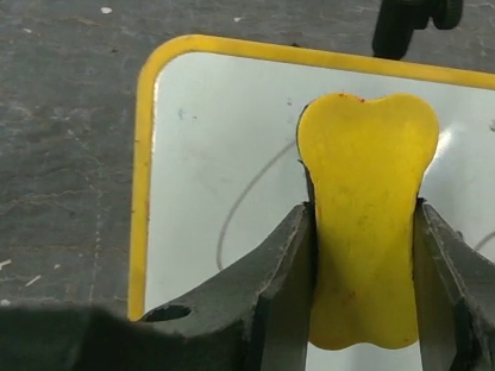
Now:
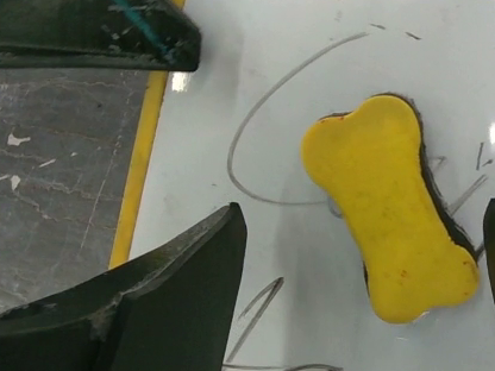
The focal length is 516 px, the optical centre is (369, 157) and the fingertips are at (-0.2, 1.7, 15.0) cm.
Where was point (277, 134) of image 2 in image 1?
[255, 229]
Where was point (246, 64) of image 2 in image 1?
[217, 174]
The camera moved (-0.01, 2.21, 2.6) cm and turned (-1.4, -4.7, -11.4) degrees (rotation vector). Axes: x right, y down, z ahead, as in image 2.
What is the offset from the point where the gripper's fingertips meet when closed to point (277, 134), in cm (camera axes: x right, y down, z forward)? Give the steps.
Same point in image 1: (255, 229)
Lens distortion: small
With the camera's turn undone = (255, 229) rotated by (1.4, 4.7, 11.4) degrees = (288, 196)
Shift in y = 196 - 134 = 62 px
Pixels from centre = 196 - 157 = 39 px
Depth = (focal length × move down - pixels from centre × move ahead) / shift = (516 × 2.21 - 39 × 2.6) / 62 = (1140.36 - 101.4) / 62 = 1038.96 / 62 = 16.8 cm
Right of the camera = (x - centre x) × depth / focal length = (277 - 369) × 16.8 / 516 = -3.0 cm
Down from the camera = (y - centre y) × depth / focal length = (134 - 157) × 16.8 / 516 = -0.7 cm
From the fingertips = (right, down, depth) - fingertips = (-3.0, -0.7, 16.8) - (-0.2, 1.7, 15.0) = (-2.8, -2.4, 1.8) cm
Is that point where the fingertips would close? no
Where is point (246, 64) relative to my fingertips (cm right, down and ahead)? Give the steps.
Same point in image 1: (217, 174)
Lens distortion: small
With the camera's turn undone = (217, 174) rotated by (1.4, 4.7, 11.4) degrees = (263, 136)
Shift in y = 136 - 64 = 72 px
Pixels from centre = 136 - 157 = -21 px
Depth = (focal length × move down - pixels from centre × move ahead) / shift = (516 × 2.21 - (-21) × 2.6) / 72 = (1140.36 - (-54.6)) / 72 = 1194.96 / 72 = 16.6 cm
Right of the camera = (x - centre x) × depth / focal length = (246 - 369) × 16.6 / 516 = -4.0 cm
Down from the camera = (y - centre y) × depth / focal length = (64 - 157) × 16.6 / 516 = -3.0 cm
From the fingertips = (right, down, depth) - fingertips = (-4.0, -3.0, 16.6) - (-0.2, 1.7, 15.0) = (-3.8, -4.7, 1.6) cm
Is that point where the fingertips would close? no
